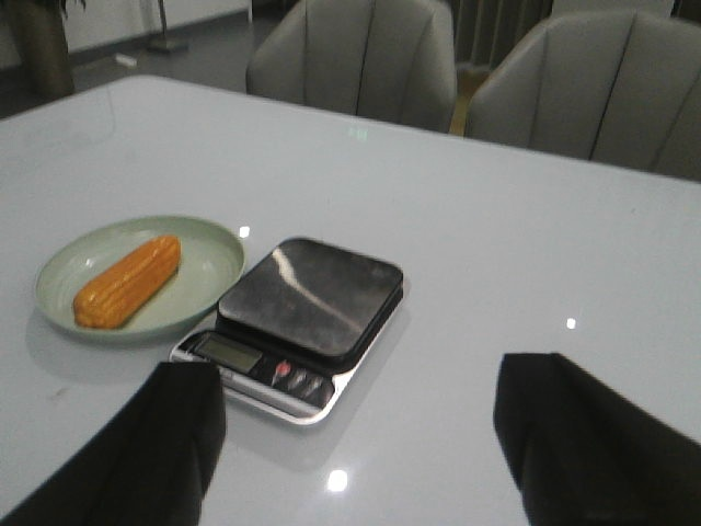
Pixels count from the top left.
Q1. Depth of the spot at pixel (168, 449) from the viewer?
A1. 83 mm

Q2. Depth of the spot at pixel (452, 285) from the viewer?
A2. 567 mm

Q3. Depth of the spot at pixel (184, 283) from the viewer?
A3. 548 mm

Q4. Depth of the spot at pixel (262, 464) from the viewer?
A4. 384 mm

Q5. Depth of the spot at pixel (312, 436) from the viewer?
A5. 403 mm

